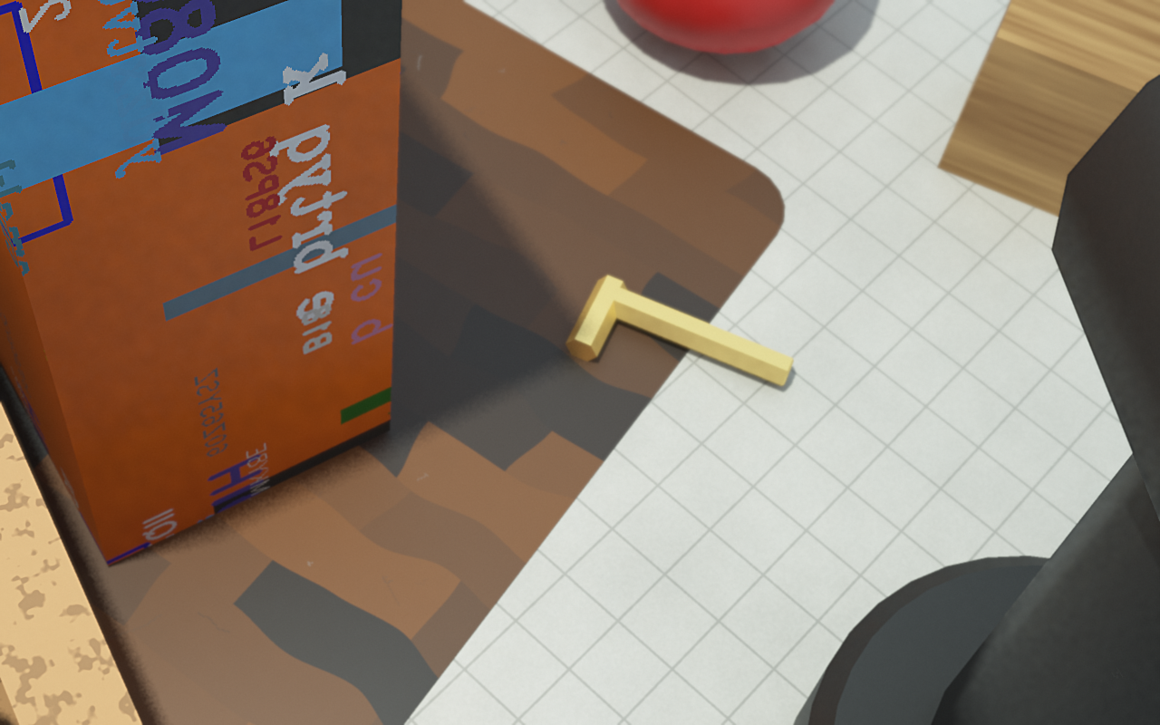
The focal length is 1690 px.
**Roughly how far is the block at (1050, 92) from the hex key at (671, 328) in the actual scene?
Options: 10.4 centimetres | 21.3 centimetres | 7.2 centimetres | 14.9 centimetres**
10.4 centimetres

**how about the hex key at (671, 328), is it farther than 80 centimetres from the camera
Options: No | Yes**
No

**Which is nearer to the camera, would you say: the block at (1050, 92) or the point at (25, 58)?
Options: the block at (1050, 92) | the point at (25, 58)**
the point at (25, 58)

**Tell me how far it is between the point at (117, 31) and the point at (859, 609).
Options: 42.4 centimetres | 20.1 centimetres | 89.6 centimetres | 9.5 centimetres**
20.1 centimetres

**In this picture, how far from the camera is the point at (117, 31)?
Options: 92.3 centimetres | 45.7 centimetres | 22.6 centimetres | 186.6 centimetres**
22.6 centimetres

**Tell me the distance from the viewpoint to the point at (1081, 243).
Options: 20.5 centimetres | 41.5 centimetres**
20.5 centimetres

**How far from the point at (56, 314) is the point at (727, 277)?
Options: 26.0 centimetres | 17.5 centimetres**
17.5 centimetres

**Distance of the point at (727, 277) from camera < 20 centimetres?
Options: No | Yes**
No

